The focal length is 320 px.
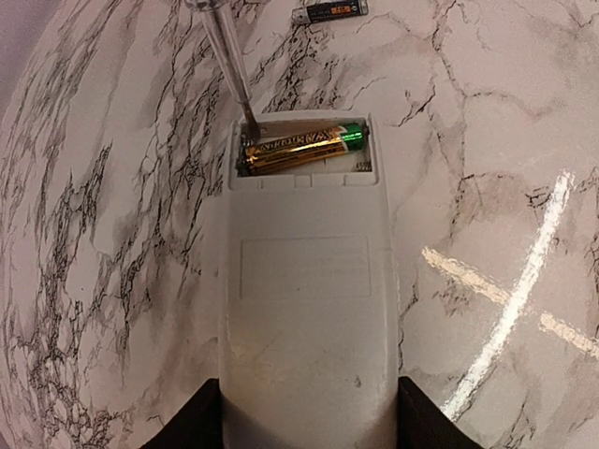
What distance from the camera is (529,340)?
0.370 ft

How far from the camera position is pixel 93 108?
0.681 ft

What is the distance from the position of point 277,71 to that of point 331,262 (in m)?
0.119

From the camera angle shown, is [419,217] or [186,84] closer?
[419,217]

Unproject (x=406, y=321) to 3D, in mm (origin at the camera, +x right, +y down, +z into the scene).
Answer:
(45, 40, 131)

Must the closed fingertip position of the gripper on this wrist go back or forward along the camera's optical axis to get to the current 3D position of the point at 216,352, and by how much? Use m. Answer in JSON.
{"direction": "forward", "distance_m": 0.065}

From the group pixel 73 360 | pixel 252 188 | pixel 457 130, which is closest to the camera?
pixel 252 188

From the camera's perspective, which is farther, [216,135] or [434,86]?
[216,135]

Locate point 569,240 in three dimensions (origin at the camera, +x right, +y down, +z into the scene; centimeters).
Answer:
(12.1, 0.4, 11.0)

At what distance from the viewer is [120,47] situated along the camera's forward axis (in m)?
0.205

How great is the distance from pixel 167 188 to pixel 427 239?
145 millimetres

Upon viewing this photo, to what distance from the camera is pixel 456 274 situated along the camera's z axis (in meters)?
0.126

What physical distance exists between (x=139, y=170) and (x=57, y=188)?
0.378 ft

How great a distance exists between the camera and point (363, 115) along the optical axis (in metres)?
0.113

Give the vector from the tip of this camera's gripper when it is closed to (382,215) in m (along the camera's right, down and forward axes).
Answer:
(0.022, -0.058, 0.001)

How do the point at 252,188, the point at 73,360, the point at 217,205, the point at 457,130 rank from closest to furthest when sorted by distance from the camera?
the point at 252,188 → the point at 457,130 → the point at 217,205 → the point at 73,360

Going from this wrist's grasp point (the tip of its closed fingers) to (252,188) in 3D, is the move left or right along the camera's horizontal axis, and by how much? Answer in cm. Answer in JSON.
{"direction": "left", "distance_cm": 1.8}

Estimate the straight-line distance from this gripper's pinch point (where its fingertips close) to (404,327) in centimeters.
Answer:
5.8

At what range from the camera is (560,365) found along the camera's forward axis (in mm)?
106

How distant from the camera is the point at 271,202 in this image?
0.316ft

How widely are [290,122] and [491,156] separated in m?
0.091

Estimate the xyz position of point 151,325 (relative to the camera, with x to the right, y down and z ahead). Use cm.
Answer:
(-9.5, 5.8, 17.3)

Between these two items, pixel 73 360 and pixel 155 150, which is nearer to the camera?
pixel 155 150

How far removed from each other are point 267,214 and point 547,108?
0.142m

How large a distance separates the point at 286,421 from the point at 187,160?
14.6 centimetres

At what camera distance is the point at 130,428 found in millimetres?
178

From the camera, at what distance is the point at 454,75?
0.425 ft
